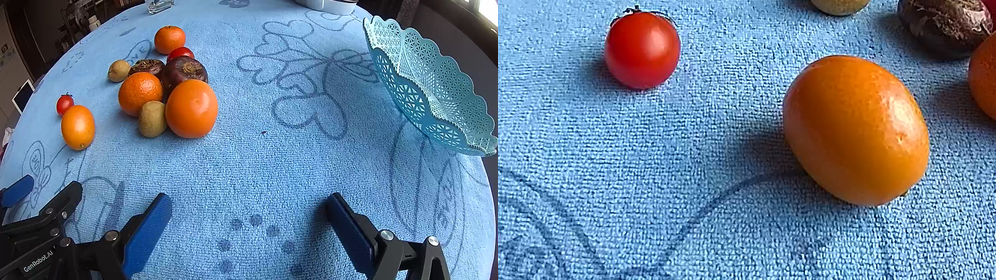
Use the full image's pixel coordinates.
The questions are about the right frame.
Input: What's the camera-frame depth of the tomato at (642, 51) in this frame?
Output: 146mm
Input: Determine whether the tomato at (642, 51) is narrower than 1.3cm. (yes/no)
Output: no
